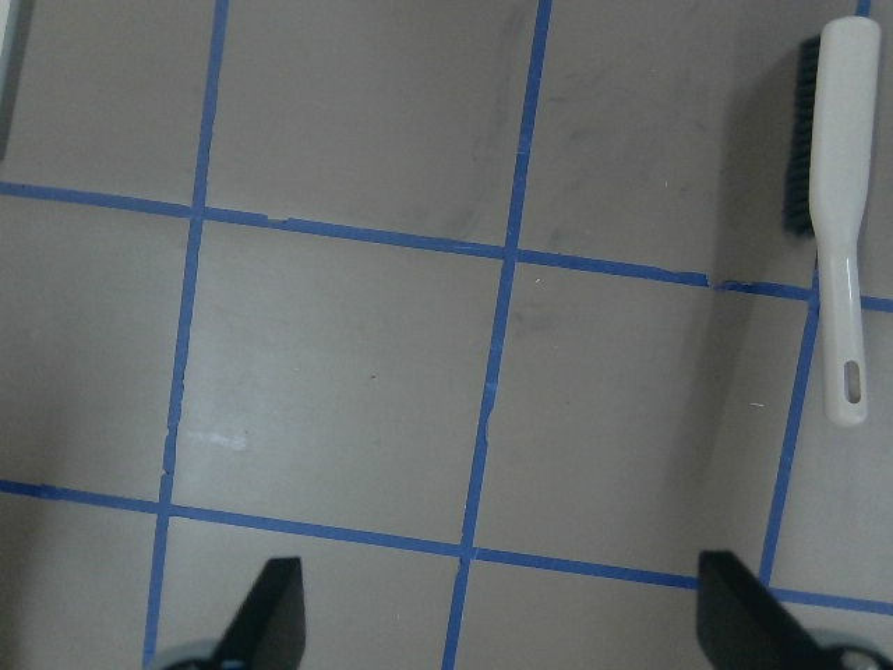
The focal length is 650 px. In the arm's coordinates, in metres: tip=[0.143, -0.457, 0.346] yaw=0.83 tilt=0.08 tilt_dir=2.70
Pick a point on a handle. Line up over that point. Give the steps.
Handle: pixel (839, 271)
Going straight down, the gripper lands at: (477, 403)
Offset right in the image ≈ 0.248 m
Offset up in the image ≈ 0.094 m
Image right, in the arm's axes = (cos(yaw), sin(yaw)) = (cos(0.83), sin(0.83)) = (0.675, 0.738)
Image up, in the arm's axes = (-sin(yaw), cos(yaw)) = (-0.738, 0.675)
Move = offset right × image right + offset up × image up = 0.248 × (0.675, 0.738) + 0.094 × (-0.738, 0.675) = (0.098, 0.246) m
Goal = tip + move = (0.143, -0.457) + (0.098, 0.246) = (0.241, -0.211) m
Length of the move = √(0.098² + 0.246²) = 0.265 m
Lined up already (within 0.02 m)? 0.265 ≥ 0.02, so no
